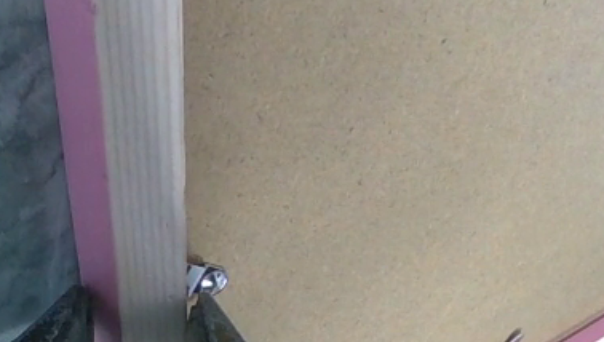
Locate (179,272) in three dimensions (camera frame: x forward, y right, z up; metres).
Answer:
(0.133, -0.024, -0.020)

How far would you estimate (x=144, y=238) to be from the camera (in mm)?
124

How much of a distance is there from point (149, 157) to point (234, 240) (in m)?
0.049

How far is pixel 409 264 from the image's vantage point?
212mm

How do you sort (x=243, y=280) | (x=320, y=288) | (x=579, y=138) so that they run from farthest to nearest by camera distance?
(x=579, y=138) → (x=320, y=288) → (x=243, y=280)

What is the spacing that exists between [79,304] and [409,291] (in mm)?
122

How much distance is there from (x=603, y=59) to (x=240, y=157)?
5.04 inches

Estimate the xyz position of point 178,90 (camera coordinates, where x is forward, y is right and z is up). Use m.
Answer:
(0.115, -0.021, 0.013)

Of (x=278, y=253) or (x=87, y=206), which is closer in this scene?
(x=87, y=206)

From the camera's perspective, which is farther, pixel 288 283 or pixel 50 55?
pixel 288 283

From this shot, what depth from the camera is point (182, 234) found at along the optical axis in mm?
129

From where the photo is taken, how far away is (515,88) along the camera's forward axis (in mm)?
203

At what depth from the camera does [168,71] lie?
4.39 inches

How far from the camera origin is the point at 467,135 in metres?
0.199

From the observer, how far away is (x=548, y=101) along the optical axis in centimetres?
21.7

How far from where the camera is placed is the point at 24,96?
0.116 metres

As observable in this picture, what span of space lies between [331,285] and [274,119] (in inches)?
2.42

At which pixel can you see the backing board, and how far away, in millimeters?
[484, 74], 191 millimeters
